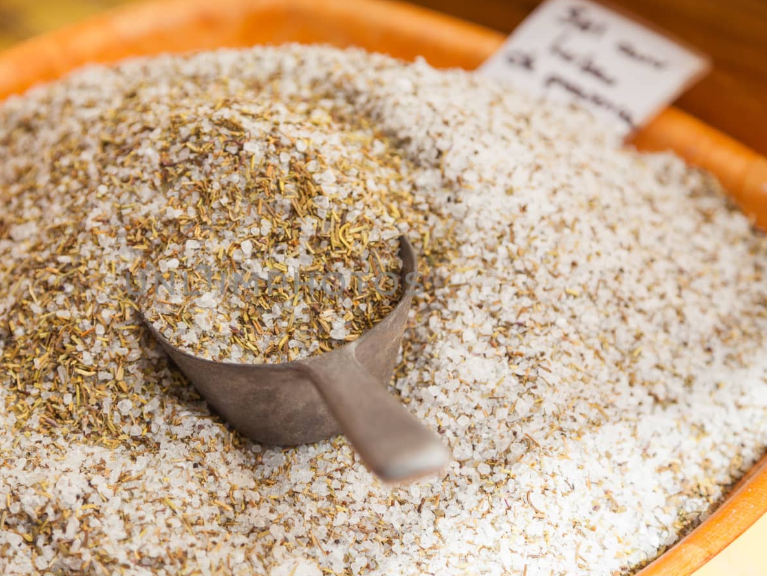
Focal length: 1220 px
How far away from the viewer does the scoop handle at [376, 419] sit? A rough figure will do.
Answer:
The depth is 27 centimeters.
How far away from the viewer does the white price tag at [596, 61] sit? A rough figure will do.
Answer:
The depth is 42 centimeters.
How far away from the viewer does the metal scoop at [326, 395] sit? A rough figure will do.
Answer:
The depth is 28 centimeters.
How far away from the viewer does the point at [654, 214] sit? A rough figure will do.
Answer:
The depth is 38 centimeters.
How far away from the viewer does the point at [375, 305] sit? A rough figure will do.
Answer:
The depth is 32 centimeters.
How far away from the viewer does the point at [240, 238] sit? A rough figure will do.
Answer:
The depth is 32 centimeters.
